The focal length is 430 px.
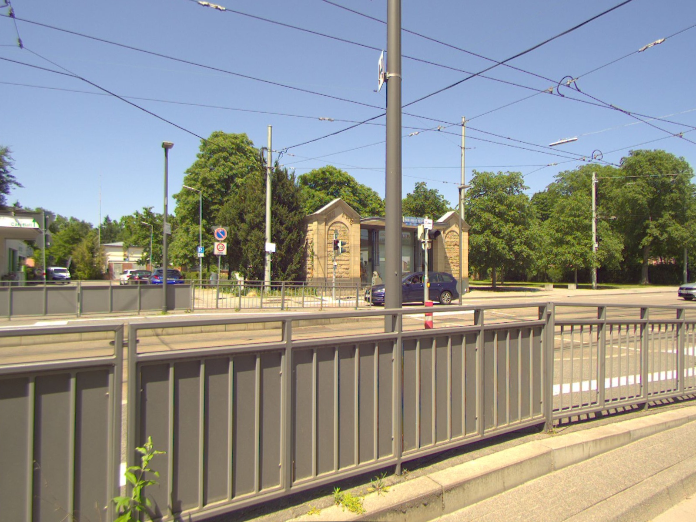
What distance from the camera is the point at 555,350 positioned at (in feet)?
25.8

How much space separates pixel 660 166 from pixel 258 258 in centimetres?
4281

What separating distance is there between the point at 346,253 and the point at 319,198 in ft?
64.5

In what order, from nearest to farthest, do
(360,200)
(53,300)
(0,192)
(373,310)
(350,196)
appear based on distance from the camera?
(53,300) → (373,310) → (0,192) → (350,196) → (360,200)

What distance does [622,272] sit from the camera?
5337 centimetres

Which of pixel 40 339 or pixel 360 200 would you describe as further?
pixel 360 200

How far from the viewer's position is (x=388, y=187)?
2707 mm

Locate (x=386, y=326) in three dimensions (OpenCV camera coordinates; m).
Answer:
(0.99, 1.65, 11.21)

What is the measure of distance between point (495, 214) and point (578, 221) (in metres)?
13.1

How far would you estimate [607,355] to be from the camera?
7.02m

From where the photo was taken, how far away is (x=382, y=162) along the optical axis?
8.85 feet

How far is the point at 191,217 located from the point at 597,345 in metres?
35.0

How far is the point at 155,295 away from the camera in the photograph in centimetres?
1212

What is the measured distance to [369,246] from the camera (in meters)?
27.2

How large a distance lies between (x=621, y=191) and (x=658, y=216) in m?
4.16

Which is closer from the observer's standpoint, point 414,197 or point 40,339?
point 40,339

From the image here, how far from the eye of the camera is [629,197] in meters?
44.2

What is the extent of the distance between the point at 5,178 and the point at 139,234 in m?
32.7

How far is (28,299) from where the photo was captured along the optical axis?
1058 centimetres

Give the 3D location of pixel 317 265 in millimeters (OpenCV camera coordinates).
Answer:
(-1735, 253, 23946)

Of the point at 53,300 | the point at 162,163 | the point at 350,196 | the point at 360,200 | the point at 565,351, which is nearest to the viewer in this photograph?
the point at 565,351

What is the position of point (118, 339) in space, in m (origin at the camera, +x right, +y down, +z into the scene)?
(-4.69, 1.55, 8.71)

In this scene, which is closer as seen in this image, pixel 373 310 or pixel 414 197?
pixel 373 310
